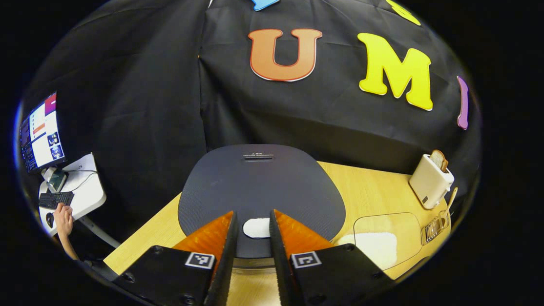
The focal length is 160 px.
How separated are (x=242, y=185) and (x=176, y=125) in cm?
65.4

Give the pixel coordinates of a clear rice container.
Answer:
[386, 237]

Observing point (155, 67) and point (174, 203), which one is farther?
point (155, 67)

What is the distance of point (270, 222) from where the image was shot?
0.430 feet

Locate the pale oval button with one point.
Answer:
[257,227]

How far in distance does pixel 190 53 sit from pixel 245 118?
1.587 ft

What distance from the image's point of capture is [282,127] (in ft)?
2.035

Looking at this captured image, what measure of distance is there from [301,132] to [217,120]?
42.5cm

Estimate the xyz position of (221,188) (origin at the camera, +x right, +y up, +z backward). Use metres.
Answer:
(-0.062, -0.051, -0.182)

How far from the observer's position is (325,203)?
0.546 feet

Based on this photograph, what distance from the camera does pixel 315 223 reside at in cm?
14.2

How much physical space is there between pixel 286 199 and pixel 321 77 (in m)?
0.511

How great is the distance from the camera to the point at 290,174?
8.42 inches

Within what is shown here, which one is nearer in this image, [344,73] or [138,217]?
[344,73]

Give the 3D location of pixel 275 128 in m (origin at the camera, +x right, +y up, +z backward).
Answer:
(0.016, 0.114, -0.634)

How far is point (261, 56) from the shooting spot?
1.701ft

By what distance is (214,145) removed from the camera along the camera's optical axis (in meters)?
0.799

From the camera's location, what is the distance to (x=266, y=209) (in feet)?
0.515

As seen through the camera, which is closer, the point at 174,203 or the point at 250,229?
the point at 250,229
